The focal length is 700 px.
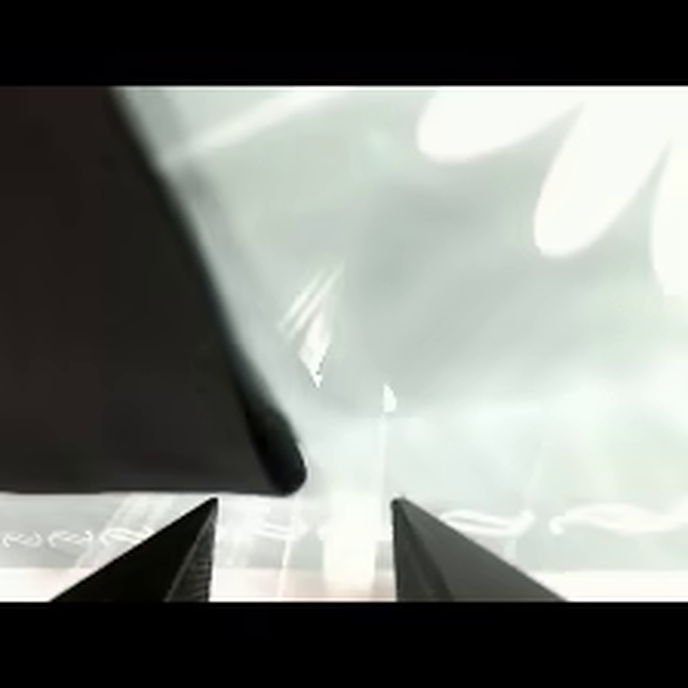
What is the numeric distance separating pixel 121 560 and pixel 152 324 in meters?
0.09

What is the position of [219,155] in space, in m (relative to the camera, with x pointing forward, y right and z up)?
(0.173, -0.019, 0.056)

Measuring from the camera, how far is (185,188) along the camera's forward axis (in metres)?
0.18

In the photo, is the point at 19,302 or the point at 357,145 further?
the point at 19,302

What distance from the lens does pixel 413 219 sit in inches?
6.51

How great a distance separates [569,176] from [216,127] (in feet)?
0.27

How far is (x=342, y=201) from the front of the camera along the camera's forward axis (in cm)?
16.9

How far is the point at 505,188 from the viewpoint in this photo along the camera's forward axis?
0.15 metres

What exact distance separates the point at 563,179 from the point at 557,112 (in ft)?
0.05

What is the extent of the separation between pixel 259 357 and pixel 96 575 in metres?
0.09

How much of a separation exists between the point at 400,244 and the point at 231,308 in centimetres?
5.8

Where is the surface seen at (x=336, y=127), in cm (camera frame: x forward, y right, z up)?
(15.7, 0.8, 5.7)

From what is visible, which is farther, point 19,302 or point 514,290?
point 19,302

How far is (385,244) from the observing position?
6.80 inches

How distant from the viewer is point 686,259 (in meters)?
0.15

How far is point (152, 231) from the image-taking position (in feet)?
0.64

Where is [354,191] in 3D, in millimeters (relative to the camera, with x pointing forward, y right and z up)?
(166, 13, 45)

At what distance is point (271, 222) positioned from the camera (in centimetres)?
18.1

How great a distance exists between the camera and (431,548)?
0.517 feet

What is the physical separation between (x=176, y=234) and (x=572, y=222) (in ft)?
0.33
